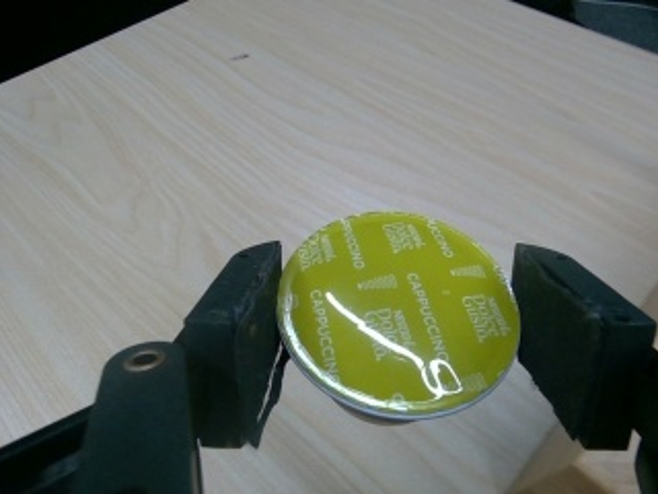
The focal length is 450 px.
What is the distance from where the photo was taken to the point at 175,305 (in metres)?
0.23

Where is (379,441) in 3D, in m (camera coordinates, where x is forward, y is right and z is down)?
(0.185, 0.021, 0.081)

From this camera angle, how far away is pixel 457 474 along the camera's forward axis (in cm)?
17.4

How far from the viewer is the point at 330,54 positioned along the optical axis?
0.35 m

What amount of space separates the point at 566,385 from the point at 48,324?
23.8cm

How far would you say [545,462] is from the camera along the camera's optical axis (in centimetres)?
13.2

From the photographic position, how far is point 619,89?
0.31 meters

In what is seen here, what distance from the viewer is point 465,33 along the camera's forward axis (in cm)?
36.4

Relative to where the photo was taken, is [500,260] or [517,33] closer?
[500,260]

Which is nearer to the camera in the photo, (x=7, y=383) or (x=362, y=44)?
(x=7, y=383)

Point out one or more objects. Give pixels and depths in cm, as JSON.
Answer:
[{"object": "yellow coffee capsule", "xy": [397, 311], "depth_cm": 8.1}]

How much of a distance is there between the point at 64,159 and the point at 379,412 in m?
0.30

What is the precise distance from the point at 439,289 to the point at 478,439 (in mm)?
128

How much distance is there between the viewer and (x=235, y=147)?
0.977ft

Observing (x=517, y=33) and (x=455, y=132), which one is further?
(x=517, y=33)

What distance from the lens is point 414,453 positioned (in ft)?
0.59

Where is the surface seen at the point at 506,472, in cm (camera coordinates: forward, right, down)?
(17.3, 7.1, 9.0)

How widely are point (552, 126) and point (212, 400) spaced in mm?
296
